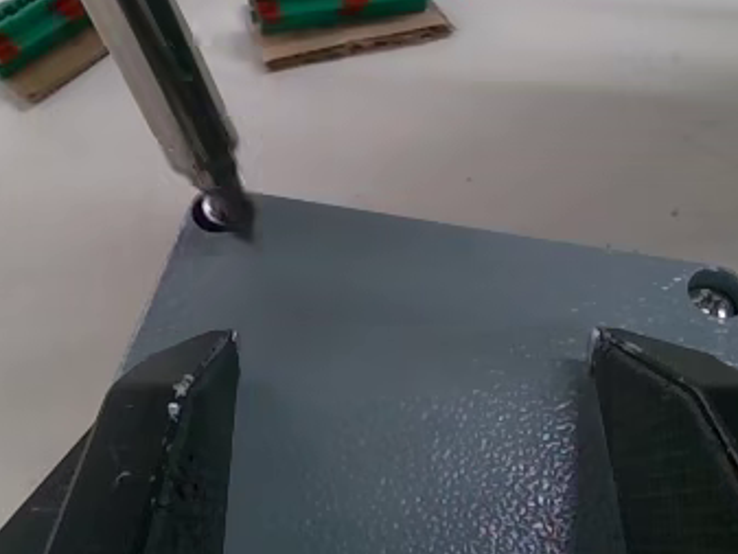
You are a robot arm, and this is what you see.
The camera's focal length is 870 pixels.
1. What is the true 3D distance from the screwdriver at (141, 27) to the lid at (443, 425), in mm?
56 millimetres
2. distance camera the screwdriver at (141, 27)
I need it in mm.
95 millimetres
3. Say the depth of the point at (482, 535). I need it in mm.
91 millimetres
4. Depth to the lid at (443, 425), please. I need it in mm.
99 millimetres
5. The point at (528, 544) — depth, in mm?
90 millimetres
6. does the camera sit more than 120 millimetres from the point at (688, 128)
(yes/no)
Yes
